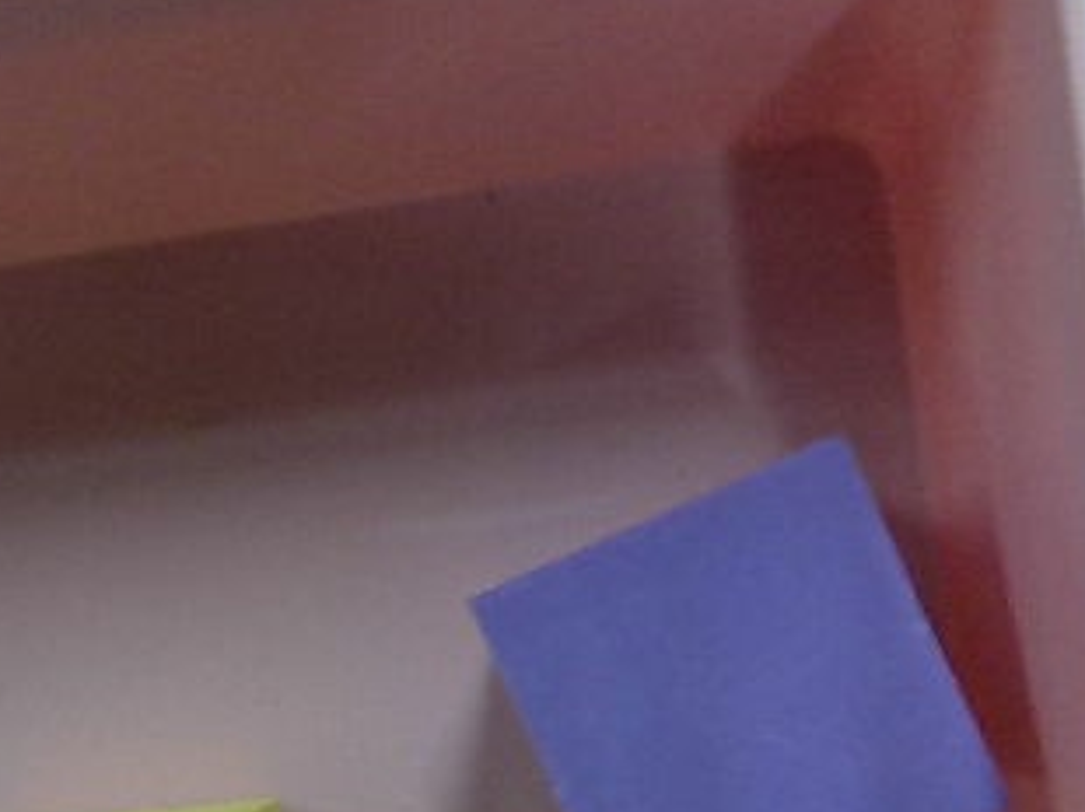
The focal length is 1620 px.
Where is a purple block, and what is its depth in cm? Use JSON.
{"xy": [750, 722], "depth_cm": 23.8}
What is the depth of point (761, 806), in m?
0.237
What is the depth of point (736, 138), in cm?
29.1
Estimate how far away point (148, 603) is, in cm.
30.8
